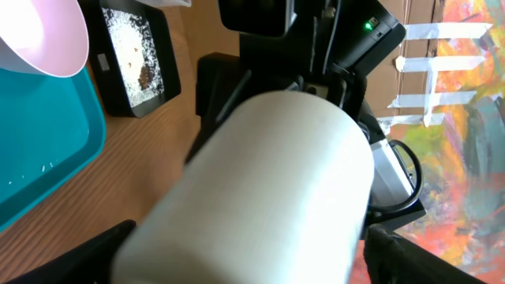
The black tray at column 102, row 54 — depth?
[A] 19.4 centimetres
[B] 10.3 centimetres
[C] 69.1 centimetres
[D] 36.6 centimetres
[D]
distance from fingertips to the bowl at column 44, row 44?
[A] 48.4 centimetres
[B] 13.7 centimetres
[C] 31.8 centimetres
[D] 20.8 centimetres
[C]
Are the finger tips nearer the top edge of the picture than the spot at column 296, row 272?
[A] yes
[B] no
[A]
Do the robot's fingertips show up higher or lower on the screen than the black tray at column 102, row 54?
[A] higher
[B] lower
[B]
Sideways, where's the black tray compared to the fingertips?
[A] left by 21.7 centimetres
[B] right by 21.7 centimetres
[A]
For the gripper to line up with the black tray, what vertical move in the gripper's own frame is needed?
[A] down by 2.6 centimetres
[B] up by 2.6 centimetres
[B]
